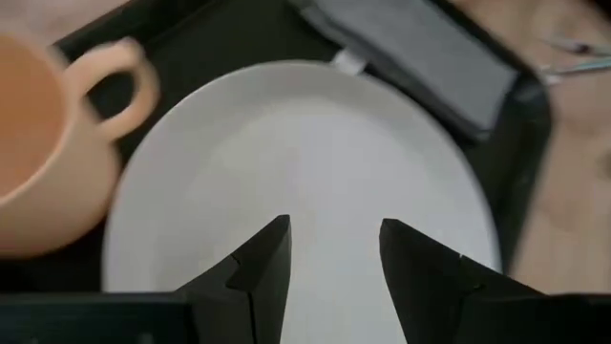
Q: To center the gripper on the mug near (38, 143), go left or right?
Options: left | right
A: left
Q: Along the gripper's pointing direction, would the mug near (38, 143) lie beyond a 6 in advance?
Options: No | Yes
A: No
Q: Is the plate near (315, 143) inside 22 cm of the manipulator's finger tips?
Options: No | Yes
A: Yes
